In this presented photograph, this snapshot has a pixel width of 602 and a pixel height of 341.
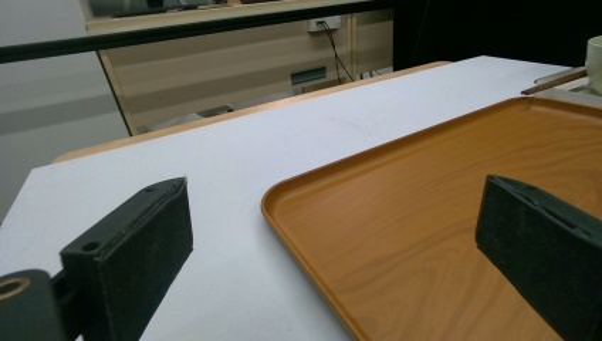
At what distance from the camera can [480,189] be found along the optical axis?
243 millimetres

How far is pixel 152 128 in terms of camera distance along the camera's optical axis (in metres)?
1.349

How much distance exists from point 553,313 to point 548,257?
1.3 centimetres

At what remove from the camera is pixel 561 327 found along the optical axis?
0.067m

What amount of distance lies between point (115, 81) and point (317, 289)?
1.340 meters

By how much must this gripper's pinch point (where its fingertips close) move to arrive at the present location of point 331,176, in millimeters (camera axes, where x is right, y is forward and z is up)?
(17, 164, 0)

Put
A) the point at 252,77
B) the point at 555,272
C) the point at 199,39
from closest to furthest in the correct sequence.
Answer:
the point at 555,272 → the point at 199,39 → the point at 252,77

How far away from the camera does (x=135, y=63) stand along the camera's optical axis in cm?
121.9

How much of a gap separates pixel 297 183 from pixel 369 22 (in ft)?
5.251

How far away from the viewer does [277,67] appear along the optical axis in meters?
1.498

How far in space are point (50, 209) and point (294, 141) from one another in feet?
0.806

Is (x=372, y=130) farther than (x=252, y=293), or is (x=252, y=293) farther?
(x=372, y=130)

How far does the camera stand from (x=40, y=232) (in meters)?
0.249

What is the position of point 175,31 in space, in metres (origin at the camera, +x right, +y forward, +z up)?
(-0.392, 0.959, 0.432)

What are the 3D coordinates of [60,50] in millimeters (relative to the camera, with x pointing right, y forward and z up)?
(-659, 837, 328)

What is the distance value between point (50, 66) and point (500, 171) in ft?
4.516

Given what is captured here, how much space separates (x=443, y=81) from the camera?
0.516 meters

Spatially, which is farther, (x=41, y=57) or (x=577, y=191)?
(x=41, y=57)

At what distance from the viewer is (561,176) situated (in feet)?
0.810

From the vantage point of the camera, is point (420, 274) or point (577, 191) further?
point (577, 191)

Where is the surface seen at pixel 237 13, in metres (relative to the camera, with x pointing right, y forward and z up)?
(-0.241, 1.180, 0.603)

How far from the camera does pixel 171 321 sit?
16.8 centimetres

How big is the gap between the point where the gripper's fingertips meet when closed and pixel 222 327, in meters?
0.106

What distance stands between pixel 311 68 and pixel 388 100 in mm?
1199

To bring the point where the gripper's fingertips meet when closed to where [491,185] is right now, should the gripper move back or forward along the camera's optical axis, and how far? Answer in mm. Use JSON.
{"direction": "back", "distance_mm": 25}

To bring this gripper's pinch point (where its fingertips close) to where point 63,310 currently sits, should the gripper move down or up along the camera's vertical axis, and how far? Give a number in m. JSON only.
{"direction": "down", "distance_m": 0.017}

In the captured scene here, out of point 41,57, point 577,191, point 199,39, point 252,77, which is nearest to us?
point 577,191
